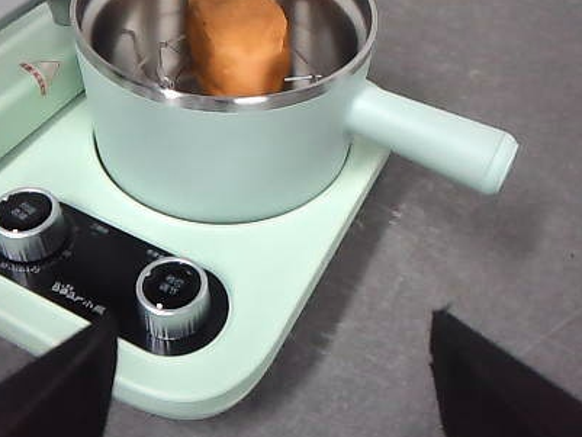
Would the potato at (235,34) be more than 20 centimetres from the camera in this shot? True or false?
Answer:
True
What's the distance from my viewpoint to the spot at (32,55)? Report lengths in cm. Number only.
Answer:
37.0
What is the distance between the camera and the spot at (327,212)? Report lengths in cm. Number only.
Answer:
36.0
Which is the closer of the two, the spot at (415,241) or the spot at (455,9)?
Answer:
spot at (415,241)
Checking: how far is the spot at (32,55) from the potato at (235,34)? Report lengths in cm. Number only.
Answer:
13.0
